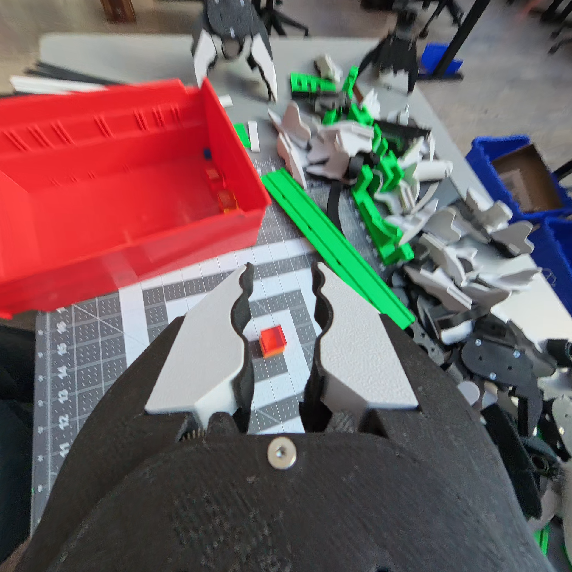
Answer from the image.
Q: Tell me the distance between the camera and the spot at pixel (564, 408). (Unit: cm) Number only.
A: 31.5
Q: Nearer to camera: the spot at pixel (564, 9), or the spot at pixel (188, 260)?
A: spot at pixel (188, 260)
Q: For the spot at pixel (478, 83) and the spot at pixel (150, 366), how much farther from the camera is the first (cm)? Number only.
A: 208.5
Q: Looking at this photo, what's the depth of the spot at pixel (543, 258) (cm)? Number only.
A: 118.1
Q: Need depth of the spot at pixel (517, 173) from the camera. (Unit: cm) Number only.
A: 129.6
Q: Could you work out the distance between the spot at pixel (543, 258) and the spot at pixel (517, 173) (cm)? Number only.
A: 48.8
